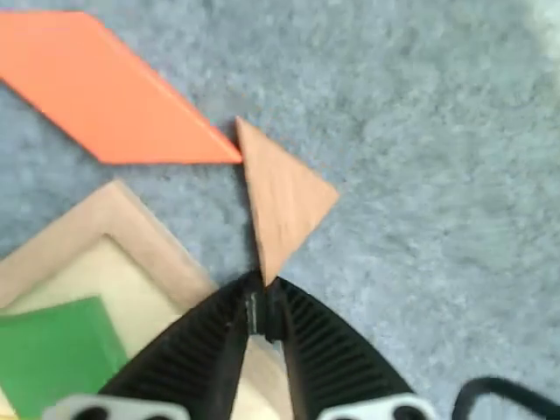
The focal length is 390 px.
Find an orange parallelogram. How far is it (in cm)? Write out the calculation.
Position in the image: (63, 60)
Edge pixels: (76, 140), (142, 60)
Apparent span = sqrt((142 - 76)^2 + (140 - 60)^2) = 104 px
Real span ≈ 2.5 cm
Depth = focal length * real span / apparent span = 390 * 2.5 / 104 = 9.4 cm
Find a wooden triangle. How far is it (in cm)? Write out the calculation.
Position in the image: (290, 199)
Edge pixels: (250, 201), (333, 187)
Apparent span = sqrt((333 - 250)^2 + (201 - 187)^2) = 84 px
Real span ≈ 2.4 cm
Depth = focal length * real span / apparent span = 390 * 2.4 / 84 = 11.1 cm
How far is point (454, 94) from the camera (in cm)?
11.2
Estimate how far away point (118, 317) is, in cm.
12.2
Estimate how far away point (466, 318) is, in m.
0.13
